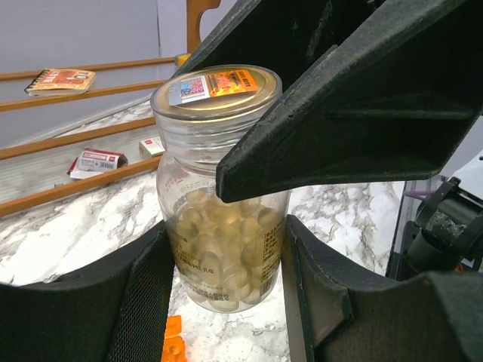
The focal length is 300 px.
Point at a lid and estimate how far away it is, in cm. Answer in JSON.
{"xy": [220, 107], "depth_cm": 7.7}
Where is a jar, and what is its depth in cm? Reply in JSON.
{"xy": [225, 244], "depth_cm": 10.5}
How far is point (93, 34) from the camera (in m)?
0.660
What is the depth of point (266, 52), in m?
0.113
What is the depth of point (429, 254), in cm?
40.8
